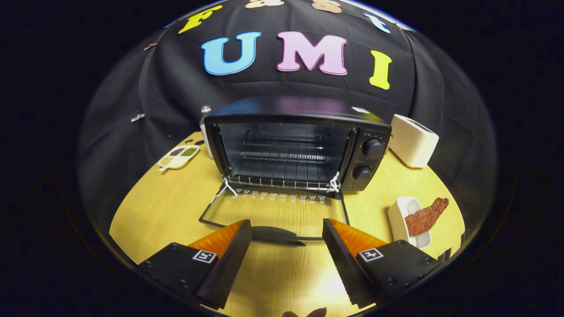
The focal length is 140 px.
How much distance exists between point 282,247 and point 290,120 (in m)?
0.238

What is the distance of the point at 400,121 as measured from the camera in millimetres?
411

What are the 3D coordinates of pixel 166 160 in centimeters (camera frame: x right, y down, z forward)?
(-46.8, -1.9, 41.8)

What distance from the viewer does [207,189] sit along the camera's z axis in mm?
322

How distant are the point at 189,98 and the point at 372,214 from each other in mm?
970

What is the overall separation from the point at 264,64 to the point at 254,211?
2.340 feet

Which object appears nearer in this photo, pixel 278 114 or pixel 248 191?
pixel 278 114

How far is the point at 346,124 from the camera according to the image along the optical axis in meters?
0.204

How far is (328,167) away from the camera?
333 mm

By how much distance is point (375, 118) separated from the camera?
21.7cm

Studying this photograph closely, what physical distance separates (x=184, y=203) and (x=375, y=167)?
44.5 centimetres

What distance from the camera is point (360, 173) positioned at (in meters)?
0.250

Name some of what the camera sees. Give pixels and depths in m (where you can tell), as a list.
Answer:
- small white dish (398,222): 0.192 m
- bottle (205,127)
- white box-shaped appliance (413,141)
- black toaster oven (298,145)

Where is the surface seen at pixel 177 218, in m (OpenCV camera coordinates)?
(-0.252, 0.143, 0.239)

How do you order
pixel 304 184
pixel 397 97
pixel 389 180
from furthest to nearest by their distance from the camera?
pixel 397 97, pixel 389 180, pixel 304 184

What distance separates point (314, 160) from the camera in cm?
37.4

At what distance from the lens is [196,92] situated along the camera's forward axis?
57.8 cm
